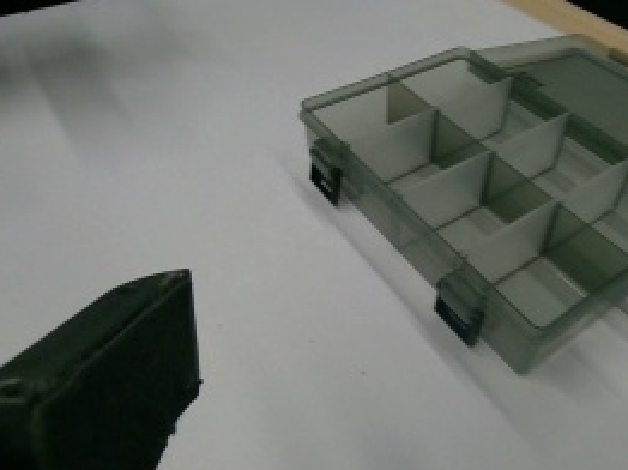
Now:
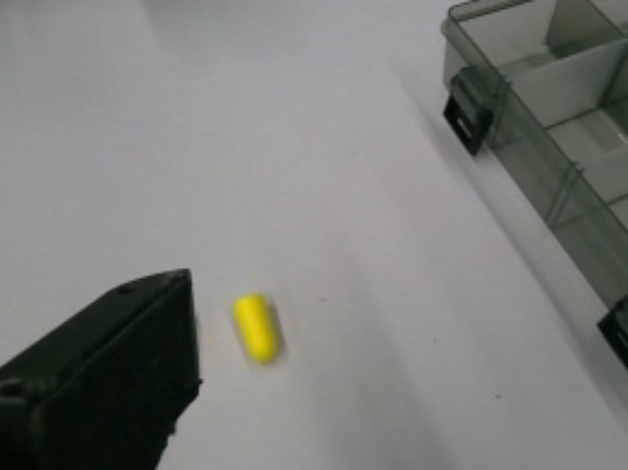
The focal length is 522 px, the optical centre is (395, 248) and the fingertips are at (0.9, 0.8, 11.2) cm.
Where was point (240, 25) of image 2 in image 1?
[145, 132]
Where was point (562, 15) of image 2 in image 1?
[394, 101]
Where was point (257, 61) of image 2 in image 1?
[160, 157]
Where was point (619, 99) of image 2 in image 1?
[442, 153]
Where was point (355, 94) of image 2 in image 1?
[241, 174]
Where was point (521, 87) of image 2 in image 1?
[359, 148]
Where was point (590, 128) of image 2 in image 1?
[422, 175]
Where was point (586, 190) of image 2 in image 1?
[407, 211]
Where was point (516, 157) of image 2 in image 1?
[367, 202]
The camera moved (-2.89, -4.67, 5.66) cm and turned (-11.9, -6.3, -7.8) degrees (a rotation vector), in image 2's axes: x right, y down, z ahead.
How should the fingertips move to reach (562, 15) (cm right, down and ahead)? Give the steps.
Match in image 1: (394, 101)
Lens distortion: small
With the camera's turn undone = (394, 101) rotated by (11.9, 6.3, 7.8) degrees = (484, -21)
Shift in x = 484 - 562 = -78 px
Pixels from centre = 484 - 395 = 89 px
Depth = (focal length * move right - pixels from centre * move ahead) / shift = (522 * (-2.89) - 89 * 5.66) / (-78) = (-1508.58 - 503.74) / (-78) = -2012.32 / (-78) = 25.8 cm
Right of the camera = (x - centre x) * depth / focal length = (562 - 395) * 25.8 / 522 = 8.3 cm
Down from the camera = (y - centre y) * depth / focal length = (15 - 248) * 25.8 / 522 = -11.5 cm
From the fingertips = (right, down, depth) - fingertips = (8.3, -11.5, 25.8) - (0.9, 0.8, 11.2) = (7.4, -12.3, 14.6) cm
Is that point where the fingertips would close? no
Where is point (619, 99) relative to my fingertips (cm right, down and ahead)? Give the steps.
Match in image 1: (442, 153)
Lens distortion: small
With the camera's turn undone = (442, 153) rotated by (11.9, 6.3, 7.8) degrees = (527, 44)
Shift in x = 527 - 619 = -92 px
Pixels from centre = 527 - 395 = 132 px
Depth = (focal length * move right - pixels from centre * move ahead) / shift = (522 * (-2.89) - 132 * 5.66) / (-92) = (-1508.58 - 747.12) / (-92) = -2255.7 / (-92) = 24.5 cm
Right of the camera = (x - centre x) * depth / focal length = (619 - 395) * 24.5 / 522 = 10.5 cm
Down from the camera = (y - centre y) * depth / focal length = (99 - 248) * 24.5 / 522 = -7.0 cm
From the fingertips = (right, down, depth) - fingertips = (10.5, -7.0, 24.5) - (0.9, 0.8, 11.2) = (9.6, -7.8, 13.3) cm
Is that point where the fingertips would close? no
